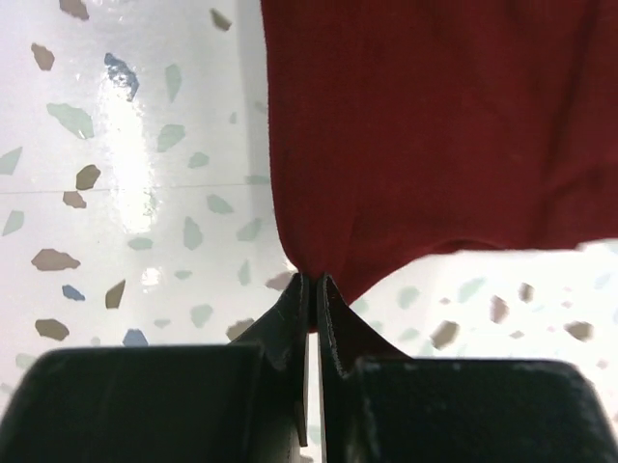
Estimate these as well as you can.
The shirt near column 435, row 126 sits 0.188 meters from the camera.
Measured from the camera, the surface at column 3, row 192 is 0.170 meters away.
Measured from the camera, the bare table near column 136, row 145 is 0.173 meters away.
